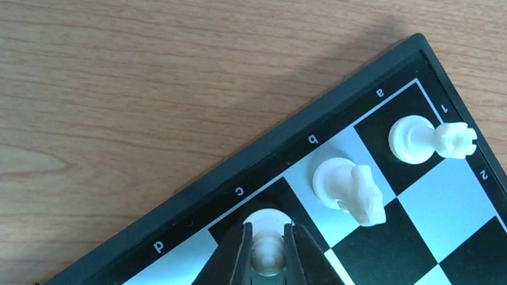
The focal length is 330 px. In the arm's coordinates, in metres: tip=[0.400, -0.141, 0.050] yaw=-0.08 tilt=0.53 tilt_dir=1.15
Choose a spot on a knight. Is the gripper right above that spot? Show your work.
Knight: pixel (351, 188)
Spot straight below the gripper: (269, 245)
Offset right in the image ≈ 0.024 m
Offset up in the image ≈ 0.015 m
Image right, in the arm's axes = (cos(yaw), sin(yaw)) = (cos(-0.08), sin(-0.08)) = (0.997, -0.080)
Image up, in the arm's axes = (-sin(yaw), cos(yaw)) = (0.080, 0.997)
Move = offset right × image right + offset up × image up = 0.024 × (0.997, -0.080) + 0.015 × (0.080, 0.997) = (0.025, 0.013) m
Goal = tip + move = (0.400, -0.141) + (0.025, 0.013) = (0.425, -0.128) m
Length of the move = √(0.025² + 0.013²) = 0.028 m
Lined up (within 0.02 m)? 0.028 ≥ 0.02, so no
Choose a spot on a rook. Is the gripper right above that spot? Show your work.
Rook: pixel (420, 138)
Spot straight below the gripper: (269, 245)
Offset right in the image ≈ 0.054 m
Offset up in the image ≈ 0.030 m
Image right, in the arm's axes = (cos(yaw), sin(yaw)) = (cos(-0.08), sin(-0.08)) = (0.997, -0.080)
Image up, in the arm's axes = (-sin(yaw), cos(yaw)) = (0.080, 0.997)
Move = offset right × image right + offset up × image up = 0.054 × (0.997, -0.080) + 0.030 × (0.080, 0.997) = (0.056, 0.026) m
Goal = tip + move = (0.400, -0.141) + (0.056, 0.026) = (0.456, -0.115) m
Length of the move = √(0.056² + 0.026²) = 0.062 m
Lined up (within 0.02 m)? 0.062 ≥ 0.02, so no
